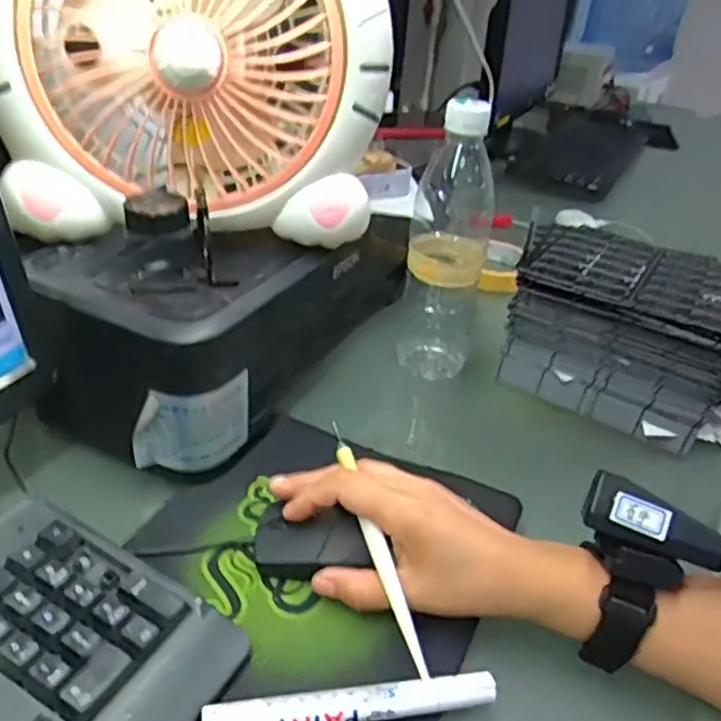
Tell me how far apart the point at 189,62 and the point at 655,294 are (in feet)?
1.223

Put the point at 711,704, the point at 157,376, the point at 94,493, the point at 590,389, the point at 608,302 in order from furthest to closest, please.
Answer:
the point at 590,389 → the point at 608,302 → the point at 94,493 → the point at 157,376 → the point at 711,704

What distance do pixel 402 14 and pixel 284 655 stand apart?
175.0 centimetres

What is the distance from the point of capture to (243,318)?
0.444 meters

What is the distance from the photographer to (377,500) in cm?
38.3

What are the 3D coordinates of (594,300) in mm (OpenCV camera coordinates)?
(176, -45, 523)

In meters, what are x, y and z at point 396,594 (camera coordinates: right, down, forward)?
(0.019, 0.125, 0.370)

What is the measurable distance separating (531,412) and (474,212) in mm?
183

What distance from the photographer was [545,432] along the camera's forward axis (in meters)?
0.595

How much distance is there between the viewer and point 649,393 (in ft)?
1.797

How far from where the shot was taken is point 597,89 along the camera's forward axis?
163.4cm

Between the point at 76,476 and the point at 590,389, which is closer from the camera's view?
the point at 76,476

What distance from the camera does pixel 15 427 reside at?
0.505 m

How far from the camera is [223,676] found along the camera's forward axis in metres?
0.347

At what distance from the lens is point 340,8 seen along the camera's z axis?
42.8 centimetres

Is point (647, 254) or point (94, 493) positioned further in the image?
point (647, 254)

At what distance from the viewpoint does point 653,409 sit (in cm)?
55.1

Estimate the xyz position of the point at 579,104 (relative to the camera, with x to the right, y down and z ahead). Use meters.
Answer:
(0.523, -0.614, 1.661)

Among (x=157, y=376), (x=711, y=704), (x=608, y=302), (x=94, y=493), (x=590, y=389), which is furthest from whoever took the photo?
(x=590, y=389)

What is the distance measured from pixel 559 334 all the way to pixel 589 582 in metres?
0.251

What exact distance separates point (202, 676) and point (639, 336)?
386 millimetres

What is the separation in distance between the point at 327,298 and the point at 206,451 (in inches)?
6.08

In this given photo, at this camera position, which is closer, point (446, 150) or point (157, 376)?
point (157, 376)
